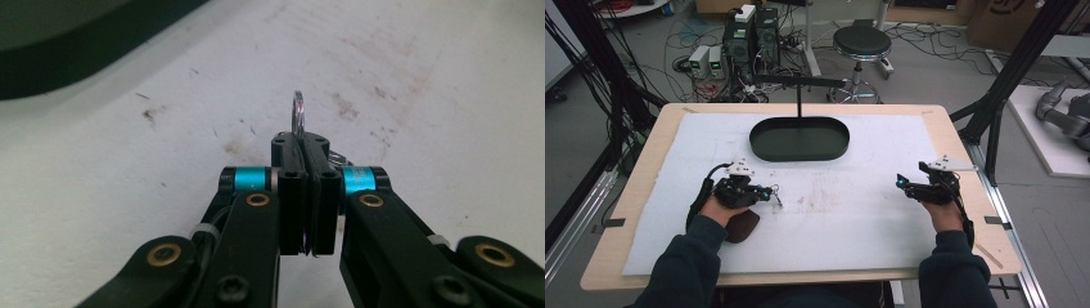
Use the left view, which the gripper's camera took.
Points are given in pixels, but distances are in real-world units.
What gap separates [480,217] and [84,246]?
0.199 meters

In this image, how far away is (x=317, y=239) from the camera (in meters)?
0.083

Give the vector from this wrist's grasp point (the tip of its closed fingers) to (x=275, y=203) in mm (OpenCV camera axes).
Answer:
(-9, 5, -40)

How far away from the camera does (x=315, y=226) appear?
8.4cm

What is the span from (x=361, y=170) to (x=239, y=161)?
2.97 inches

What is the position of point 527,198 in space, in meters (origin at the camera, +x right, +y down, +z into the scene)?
(0.150, 0.026, 0.163)

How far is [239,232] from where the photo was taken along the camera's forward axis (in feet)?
0.205

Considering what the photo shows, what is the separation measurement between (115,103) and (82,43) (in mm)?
34

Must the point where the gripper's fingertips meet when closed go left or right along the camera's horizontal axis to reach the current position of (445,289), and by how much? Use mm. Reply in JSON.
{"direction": "right", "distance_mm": 20}

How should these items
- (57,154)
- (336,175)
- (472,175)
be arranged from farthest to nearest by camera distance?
1. (472,175)
2. (57,154)
3. (336,175)

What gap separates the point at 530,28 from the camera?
0.250 metres

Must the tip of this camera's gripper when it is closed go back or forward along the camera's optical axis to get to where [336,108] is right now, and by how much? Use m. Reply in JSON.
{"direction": "forward", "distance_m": 0.062}

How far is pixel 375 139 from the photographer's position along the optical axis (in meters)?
0.169

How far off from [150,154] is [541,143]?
0.247 metres

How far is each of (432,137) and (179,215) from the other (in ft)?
0.513

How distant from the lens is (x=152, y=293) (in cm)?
4.9

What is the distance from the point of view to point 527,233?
152 mm

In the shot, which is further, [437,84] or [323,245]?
[437,84]

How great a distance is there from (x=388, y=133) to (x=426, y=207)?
1.92 inches

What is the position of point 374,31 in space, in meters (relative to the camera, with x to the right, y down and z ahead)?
(0.080, -0.097, 0.219)

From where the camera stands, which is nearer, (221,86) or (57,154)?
(57,154)

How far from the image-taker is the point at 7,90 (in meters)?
0.143

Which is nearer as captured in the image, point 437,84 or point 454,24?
point 437,84

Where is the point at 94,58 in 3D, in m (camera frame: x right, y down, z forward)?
(-0.101, -0.055, 0.157)

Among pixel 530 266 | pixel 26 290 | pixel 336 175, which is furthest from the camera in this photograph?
pixel 26 290

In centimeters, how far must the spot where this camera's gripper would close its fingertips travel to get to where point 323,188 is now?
3.4

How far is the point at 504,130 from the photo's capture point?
18.7 centimetres
